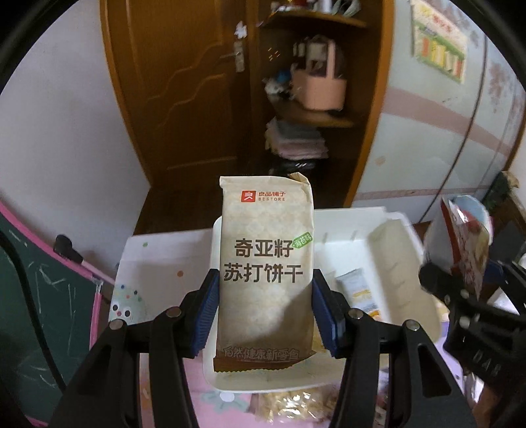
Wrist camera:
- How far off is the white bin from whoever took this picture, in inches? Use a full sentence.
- The white bin lies at roughly 13.5 inches from the camera.
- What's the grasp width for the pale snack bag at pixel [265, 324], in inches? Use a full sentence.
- For the pale snack bag at pixel [265, 324], the width is 2.0 inches.
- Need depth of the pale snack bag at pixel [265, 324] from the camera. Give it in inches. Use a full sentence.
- The distance from the camera to the pale snack bag at pixel [265, 324] comes out to 4.0 inches.
